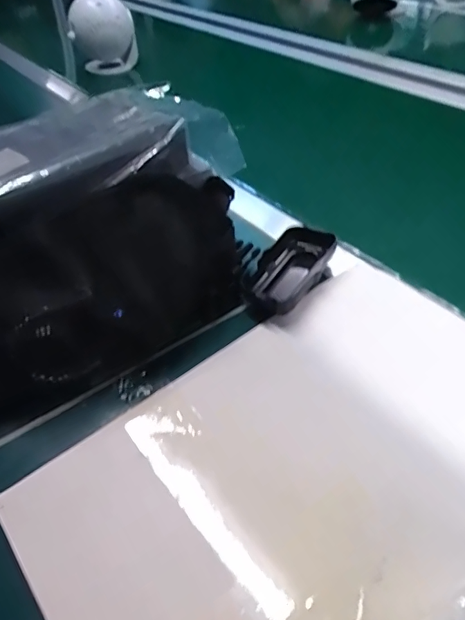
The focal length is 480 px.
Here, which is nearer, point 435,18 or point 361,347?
point 361,347

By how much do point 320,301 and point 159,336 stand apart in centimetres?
14.1

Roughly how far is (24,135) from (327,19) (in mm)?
1417

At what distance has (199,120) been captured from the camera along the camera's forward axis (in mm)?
468

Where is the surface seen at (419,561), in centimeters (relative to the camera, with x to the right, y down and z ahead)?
(9.7, 13.1, 25.3)

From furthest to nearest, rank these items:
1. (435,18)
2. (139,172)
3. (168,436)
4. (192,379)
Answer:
(435,18) > (139,172) > (192,379) > (168,436)

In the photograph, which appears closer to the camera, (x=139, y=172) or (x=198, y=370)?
(x=198, y=370)

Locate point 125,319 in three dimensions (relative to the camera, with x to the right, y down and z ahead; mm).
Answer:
(-84, 7, 377)

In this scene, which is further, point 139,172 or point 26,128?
point 26,128

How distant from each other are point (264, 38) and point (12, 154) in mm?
799

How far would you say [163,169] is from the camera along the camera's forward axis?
43.9cm

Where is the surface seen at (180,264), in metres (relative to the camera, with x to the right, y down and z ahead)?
(-0.043, -0.038, 0.397)

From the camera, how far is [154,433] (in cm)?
32.5

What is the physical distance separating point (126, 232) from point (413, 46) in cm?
113.0

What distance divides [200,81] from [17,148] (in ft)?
2.47

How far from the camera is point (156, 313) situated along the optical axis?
387 millimetres

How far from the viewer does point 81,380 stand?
363 mm

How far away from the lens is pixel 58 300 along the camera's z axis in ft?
1.20

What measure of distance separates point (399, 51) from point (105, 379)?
46.69 inches

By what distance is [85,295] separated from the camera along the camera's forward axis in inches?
14.59

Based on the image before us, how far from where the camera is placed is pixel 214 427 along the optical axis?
13.27 inches

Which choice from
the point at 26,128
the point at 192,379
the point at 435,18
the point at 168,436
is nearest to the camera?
the point at 168,436

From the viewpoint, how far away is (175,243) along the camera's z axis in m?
0.40
